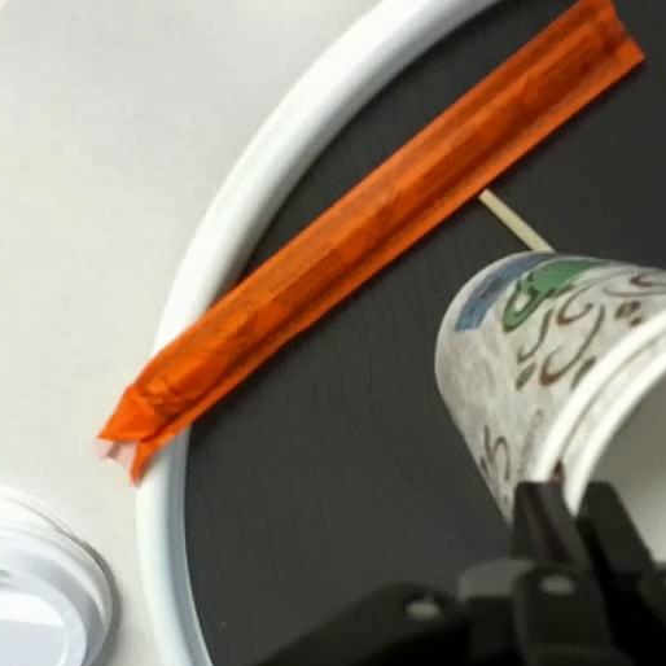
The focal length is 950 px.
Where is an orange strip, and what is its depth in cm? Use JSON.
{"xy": [581, 55], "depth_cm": 29.2}
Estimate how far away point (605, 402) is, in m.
0.169
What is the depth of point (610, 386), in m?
0.171
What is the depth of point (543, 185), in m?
0.311
